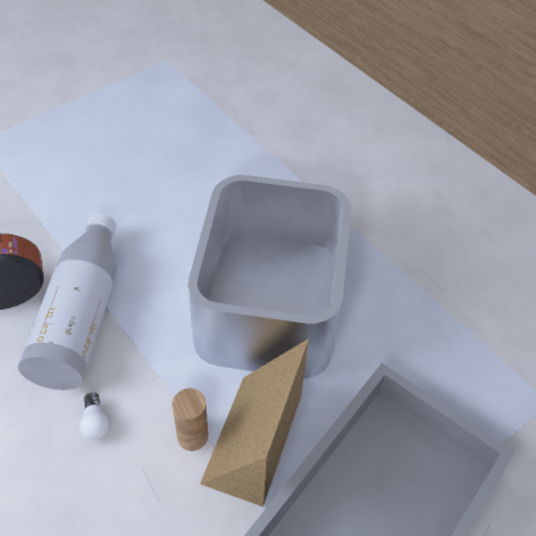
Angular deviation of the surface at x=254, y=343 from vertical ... 0°
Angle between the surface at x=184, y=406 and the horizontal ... 0°
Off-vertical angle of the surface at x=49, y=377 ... 0°
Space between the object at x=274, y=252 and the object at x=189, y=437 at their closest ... 6 cm
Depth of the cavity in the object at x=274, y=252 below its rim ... 9 cm
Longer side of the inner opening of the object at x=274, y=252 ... 15 cm
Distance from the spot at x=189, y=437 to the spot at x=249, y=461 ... 8 cm
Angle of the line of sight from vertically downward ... 37°
